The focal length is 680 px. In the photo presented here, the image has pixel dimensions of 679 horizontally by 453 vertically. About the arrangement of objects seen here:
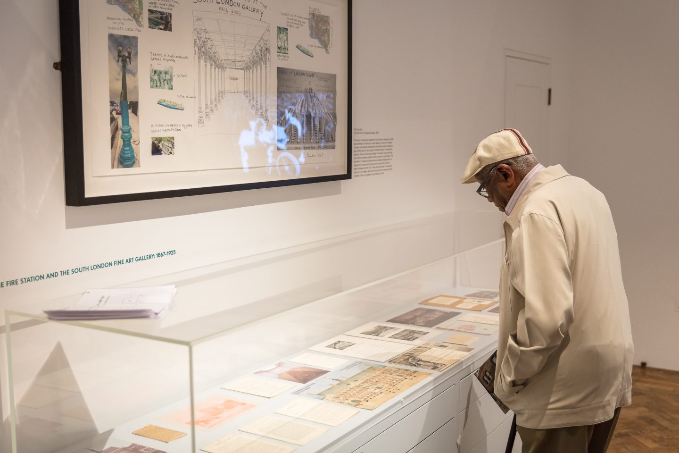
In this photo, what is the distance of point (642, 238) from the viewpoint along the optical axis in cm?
605

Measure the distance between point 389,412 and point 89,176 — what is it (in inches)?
50.5

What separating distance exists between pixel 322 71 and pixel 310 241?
0.82 meters

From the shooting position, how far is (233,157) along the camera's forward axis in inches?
110

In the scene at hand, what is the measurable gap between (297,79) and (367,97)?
656 mm

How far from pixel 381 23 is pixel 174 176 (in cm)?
173

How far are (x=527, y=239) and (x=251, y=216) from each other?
4.15 ft

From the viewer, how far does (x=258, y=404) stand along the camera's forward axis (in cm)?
211

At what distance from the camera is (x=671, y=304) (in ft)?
19.5

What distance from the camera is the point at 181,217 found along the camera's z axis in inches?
104

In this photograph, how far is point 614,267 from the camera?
2293 mm

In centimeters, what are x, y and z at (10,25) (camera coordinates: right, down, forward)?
(-98, -60, 204)

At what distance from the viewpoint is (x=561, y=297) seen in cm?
211

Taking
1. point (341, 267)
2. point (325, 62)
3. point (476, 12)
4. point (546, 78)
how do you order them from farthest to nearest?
point (546, 78) > point (476, 12) > point (325, 62) > point (341, 267)

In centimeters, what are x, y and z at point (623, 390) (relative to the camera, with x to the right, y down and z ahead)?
(99, 57, 238)

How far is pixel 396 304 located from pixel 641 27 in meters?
4.25

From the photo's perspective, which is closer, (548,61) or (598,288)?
(598,288)

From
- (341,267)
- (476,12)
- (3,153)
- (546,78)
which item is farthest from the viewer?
(546,78)

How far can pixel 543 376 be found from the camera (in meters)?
2.32

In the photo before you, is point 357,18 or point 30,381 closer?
point 30,381

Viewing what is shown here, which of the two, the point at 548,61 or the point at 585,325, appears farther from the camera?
the point at 548,61

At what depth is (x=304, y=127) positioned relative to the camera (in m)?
3.18

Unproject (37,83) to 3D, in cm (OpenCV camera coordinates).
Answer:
(-93, -44, 212)
